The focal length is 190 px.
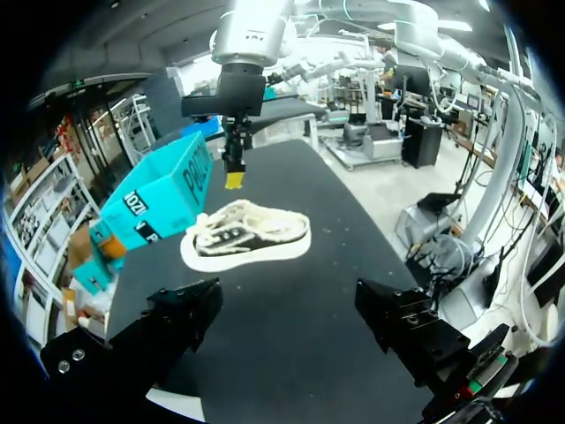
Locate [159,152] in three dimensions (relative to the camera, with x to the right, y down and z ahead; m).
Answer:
(-0.543, -0.274, 0.616)

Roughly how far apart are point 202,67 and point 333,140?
441.6 centimetres

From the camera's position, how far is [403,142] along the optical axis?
1782 mm

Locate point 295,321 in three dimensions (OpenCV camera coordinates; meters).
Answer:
(0.011, 0.155, 0.247)

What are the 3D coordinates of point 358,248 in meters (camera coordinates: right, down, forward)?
(0.130, 0.057, 0.324)

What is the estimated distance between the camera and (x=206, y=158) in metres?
0.625

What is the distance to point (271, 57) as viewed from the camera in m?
0.179

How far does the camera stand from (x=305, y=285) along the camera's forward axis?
28.9 cm

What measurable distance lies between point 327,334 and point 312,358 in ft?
0.137

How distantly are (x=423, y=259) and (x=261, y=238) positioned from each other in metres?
1.005

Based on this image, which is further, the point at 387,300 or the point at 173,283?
the point at 173,283

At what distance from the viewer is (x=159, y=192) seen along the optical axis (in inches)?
13.64

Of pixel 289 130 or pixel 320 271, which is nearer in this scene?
pixel 320 271

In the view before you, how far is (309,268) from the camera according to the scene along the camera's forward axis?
12.31 inches

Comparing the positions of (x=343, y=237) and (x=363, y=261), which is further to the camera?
(x=343, y=237)

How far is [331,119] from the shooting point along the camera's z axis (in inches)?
112.74

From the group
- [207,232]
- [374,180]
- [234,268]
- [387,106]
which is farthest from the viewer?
[387,106]

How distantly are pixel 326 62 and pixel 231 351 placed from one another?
5.366 ft

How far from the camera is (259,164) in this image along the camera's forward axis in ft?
2.077

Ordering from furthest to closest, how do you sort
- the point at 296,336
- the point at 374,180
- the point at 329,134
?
the point at 329,134 → the point at 374,180 → the point at 296,336

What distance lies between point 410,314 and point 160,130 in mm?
2007

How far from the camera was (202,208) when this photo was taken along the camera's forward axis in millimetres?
488
